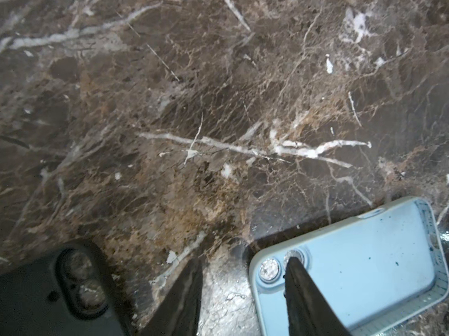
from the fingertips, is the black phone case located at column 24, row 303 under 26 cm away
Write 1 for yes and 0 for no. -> 1
